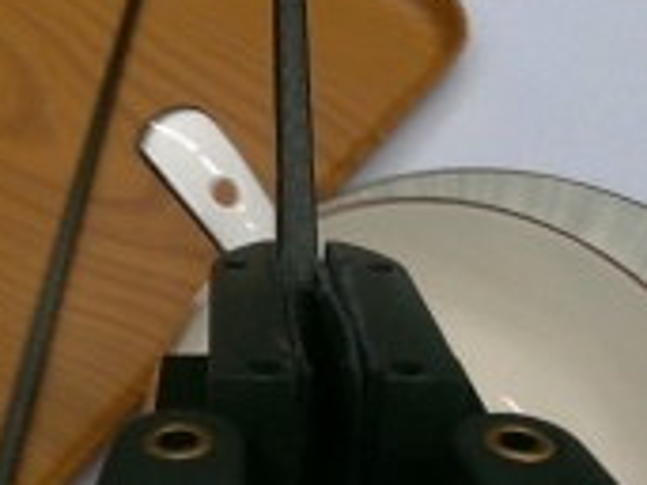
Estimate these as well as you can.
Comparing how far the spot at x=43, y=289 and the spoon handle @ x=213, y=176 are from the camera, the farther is the spot at x=43, y=289.
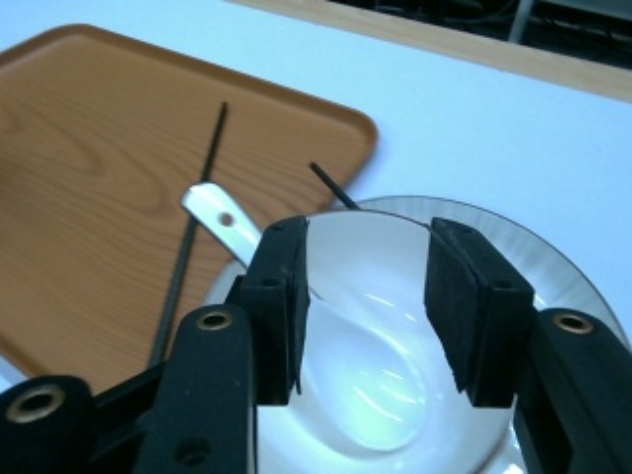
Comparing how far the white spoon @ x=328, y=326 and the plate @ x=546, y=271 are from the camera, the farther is the plate.
